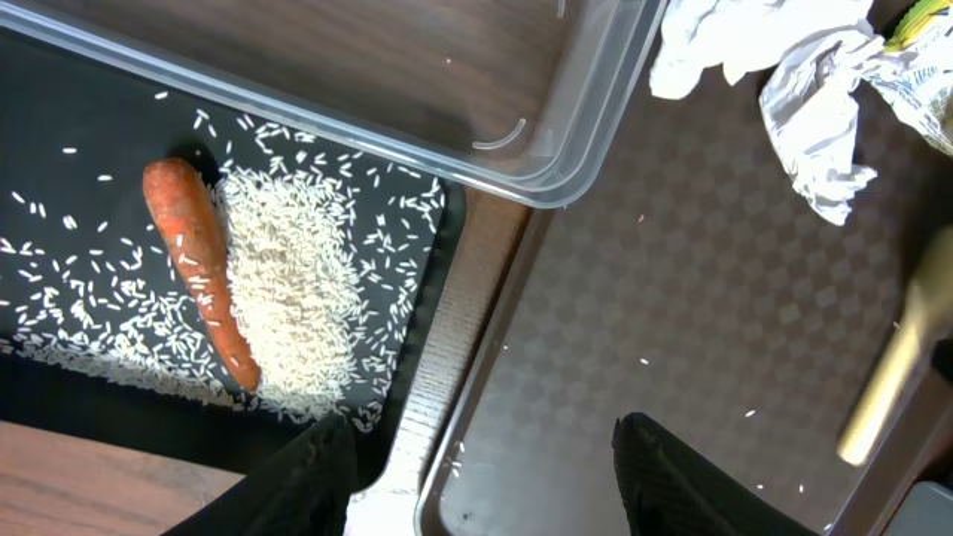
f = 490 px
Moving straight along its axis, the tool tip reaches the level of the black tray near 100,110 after 18.0 centimetres.
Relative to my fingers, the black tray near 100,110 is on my left.
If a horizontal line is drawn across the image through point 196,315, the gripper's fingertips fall below it.
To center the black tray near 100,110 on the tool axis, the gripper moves 19.1 centimetres to the left and 3.8 centimetres up.
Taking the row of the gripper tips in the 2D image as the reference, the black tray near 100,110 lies above it.
